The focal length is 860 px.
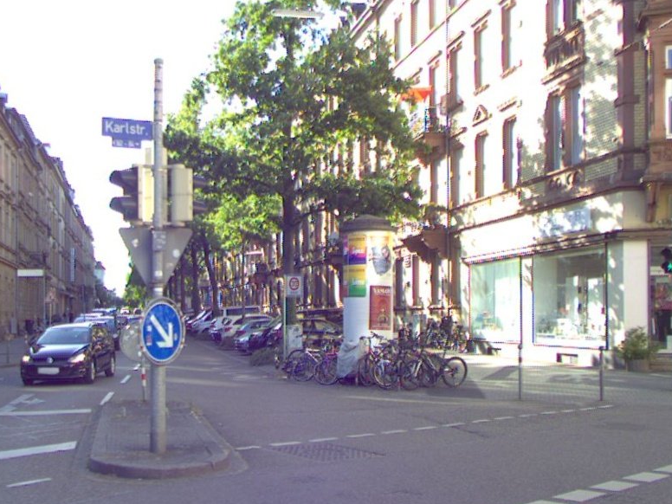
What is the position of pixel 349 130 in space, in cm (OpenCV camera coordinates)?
(39, -436, 3299)

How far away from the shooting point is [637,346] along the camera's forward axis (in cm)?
2254

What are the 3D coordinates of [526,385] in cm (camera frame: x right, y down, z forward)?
(396, 277, 1912)

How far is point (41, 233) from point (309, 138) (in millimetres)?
47852

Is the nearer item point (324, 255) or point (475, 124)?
point (475, 124)

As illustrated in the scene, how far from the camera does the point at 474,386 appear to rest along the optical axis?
19474mm

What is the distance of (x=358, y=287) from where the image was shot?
24521 millimetres

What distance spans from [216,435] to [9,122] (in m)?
43.9

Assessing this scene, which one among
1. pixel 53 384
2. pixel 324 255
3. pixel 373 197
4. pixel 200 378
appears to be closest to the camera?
pixel 53 384

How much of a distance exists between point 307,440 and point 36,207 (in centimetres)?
5882

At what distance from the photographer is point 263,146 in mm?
27645

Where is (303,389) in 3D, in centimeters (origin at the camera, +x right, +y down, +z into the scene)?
(-75, 293, 1914)

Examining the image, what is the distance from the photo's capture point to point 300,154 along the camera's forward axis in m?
27.5

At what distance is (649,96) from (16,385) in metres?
17.0

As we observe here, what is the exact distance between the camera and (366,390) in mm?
18870

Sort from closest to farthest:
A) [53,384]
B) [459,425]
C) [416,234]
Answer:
[459,425]
[53,384]
[416,234]

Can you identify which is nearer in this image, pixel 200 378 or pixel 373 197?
pixel 200 378

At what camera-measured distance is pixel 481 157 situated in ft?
107

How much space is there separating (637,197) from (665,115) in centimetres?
205

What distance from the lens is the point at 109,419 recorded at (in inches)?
434

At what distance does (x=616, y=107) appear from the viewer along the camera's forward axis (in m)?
24.0

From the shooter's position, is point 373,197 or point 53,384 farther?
point 373,197

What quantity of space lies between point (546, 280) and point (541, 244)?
1.34 metres
